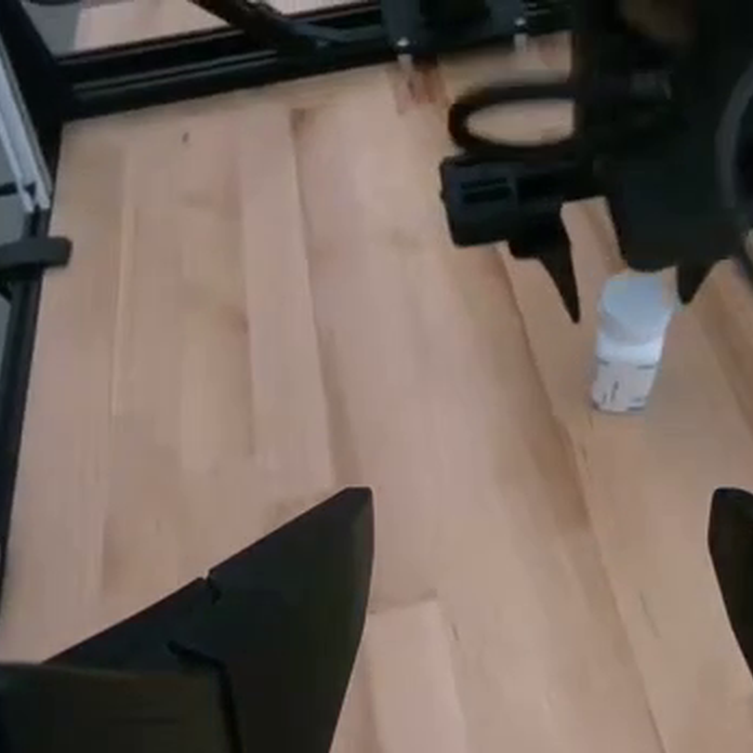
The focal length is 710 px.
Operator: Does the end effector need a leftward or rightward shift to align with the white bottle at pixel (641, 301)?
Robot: right
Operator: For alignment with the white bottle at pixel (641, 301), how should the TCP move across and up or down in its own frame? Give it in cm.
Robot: right: 7.3, down: 3.0
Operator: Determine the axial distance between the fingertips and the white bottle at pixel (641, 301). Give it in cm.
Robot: 27.3
